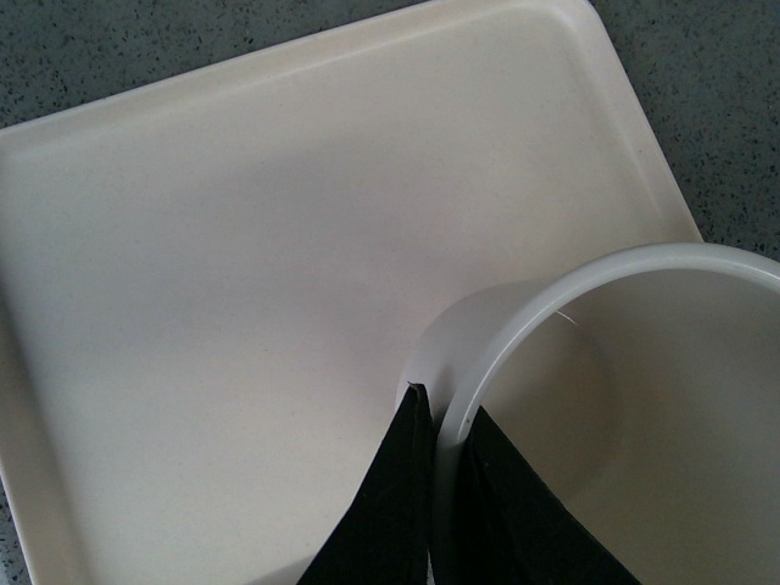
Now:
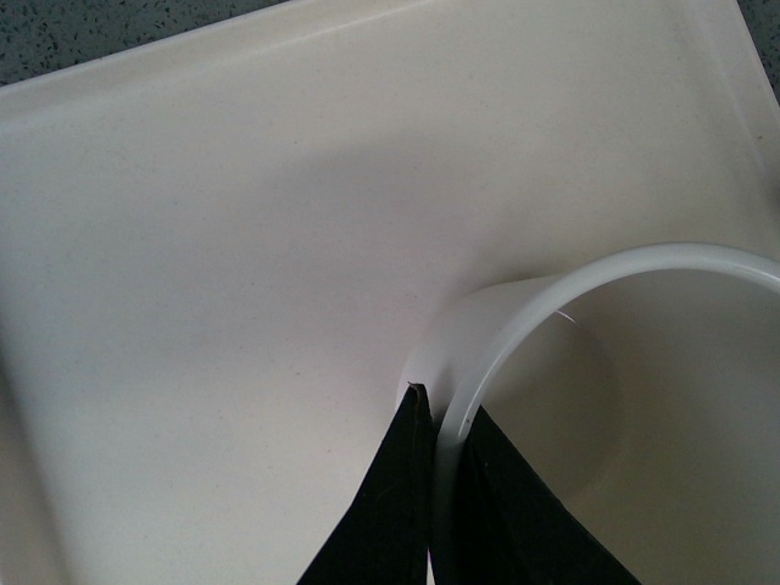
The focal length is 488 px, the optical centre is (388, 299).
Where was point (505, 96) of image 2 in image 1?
[433, 122]
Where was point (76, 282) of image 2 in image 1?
[82, 279]
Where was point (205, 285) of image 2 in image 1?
[190, 279]
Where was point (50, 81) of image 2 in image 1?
[62, 117]
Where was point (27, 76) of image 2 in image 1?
[42, 113]
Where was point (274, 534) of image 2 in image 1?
[249, 483]
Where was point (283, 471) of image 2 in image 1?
[256, 430]
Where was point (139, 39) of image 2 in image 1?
[134, 82]
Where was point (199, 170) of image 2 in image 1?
[184, 186]
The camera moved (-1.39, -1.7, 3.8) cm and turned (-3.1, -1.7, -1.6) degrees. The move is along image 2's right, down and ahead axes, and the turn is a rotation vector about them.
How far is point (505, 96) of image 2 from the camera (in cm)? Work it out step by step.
Same point in image 1: (433, 122)
Lens distortion: small
With the camera's turn undone = (433, 122) rotated by (3.1, 1.7, 1.6) degrees = (454, 92)
Parallax in x = 454 - 505 = -51 px
Pixels from centre = 454 - 388 = 66 px
Depth = (focal length * move right - pixels from centre * move ahead) / parallax = (488 * (-1.39) - 66 * 3.8) / (-51) = (-678.32 - 250.8) / (-51) = -929.12 / (-51) = 18.2 cm
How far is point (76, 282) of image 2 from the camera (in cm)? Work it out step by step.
Same point in image 1: (82, 279)
Lens distortion: small
With the camera's turn undone = (82, 279) rotated by (3.1, 1.7, 1.6) degrees = (102, 245)
Parallax in y = 245 - 282 = -37 px
Pixels from centre = 245 - 299 = -54 px
Depth = (focal length * move down - pixels from centre * move ahead) / parallax = (488 * (-1.7) - (-54) * 3.8) / (-37) = (-829.6 - (-205.2)) / (-37) = -624.4 / (-37) = 16.9 cm
